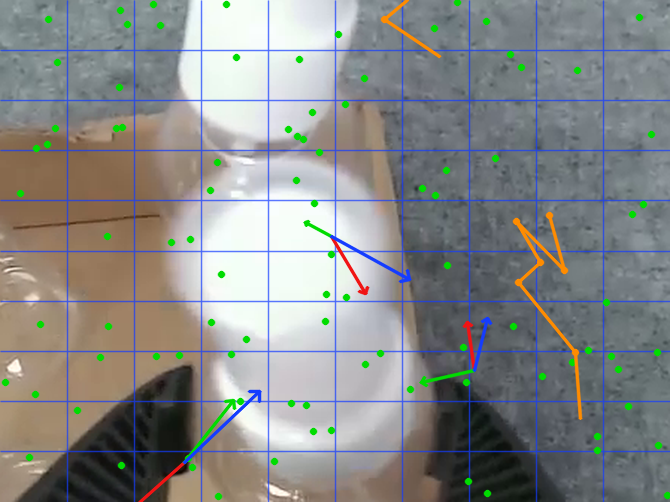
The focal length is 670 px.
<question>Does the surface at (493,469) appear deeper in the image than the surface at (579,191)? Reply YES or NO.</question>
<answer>NO.</answer>
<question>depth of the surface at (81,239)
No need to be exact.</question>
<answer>9 inches.</answer>
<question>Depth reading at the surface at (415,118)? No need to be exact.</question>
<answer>10 inches.</answer>
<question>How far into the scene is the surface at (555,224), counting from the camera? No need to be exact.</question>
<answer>9 inches.</answer>
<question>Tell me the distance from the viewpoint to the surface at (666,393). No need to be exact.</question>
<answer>8 inches.</answer>
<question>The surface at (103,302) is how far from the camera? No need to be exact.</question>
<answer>9 inches.</answer>
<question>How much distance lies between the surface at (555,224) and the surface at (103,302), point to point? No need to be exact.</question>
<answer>6 inches.</answer>
